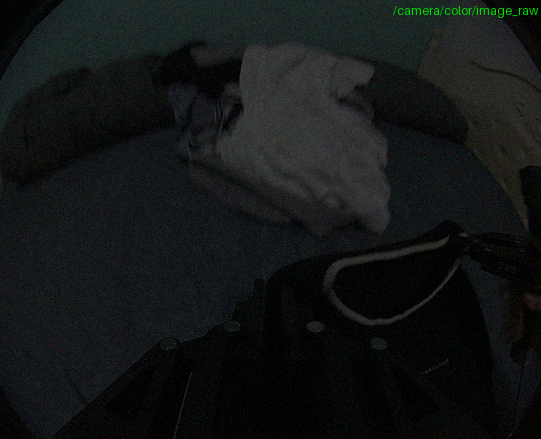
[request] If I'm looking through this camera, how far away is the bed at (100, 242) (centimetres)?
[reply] 22.5
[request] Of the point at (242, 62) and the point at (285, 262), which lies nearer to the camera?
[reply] point at (285, 262)
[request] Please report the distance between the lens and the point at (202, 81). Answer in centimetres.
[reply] 32.6
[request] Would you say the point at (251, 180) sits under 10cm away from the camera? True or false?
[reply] false
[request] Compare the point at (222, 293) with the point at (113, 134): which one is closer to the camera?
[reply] point at (222, 293)
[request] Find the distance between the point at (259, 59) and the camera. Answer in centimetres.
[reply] 32.7
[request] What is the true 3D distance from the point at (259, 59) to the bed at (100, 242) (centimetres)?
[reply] 44.6
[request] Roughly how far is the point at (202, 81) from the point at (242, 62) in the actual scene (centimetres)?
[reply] 9.7
